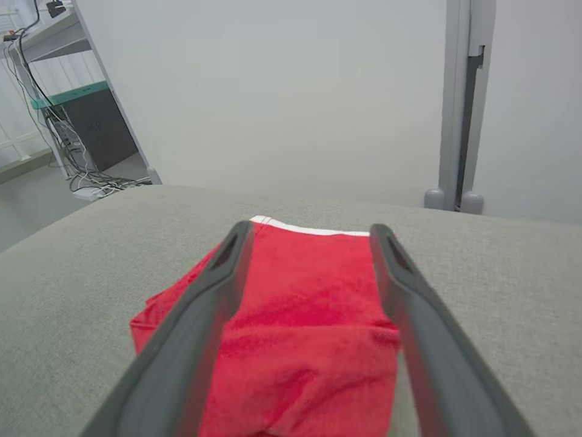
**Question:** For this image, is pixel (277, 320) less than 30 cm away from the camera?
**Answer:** Yes

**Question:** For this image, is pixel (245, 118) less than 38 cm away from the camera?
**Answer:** No

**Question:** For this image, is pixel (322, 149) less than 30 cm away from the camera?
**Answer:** No

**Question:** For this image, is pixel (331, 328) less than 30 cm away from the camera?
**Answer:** Yes

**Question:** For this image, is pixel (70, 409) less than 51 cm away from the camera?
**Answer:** Yes

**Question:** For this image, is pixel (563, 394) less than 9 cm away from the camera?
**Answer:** No

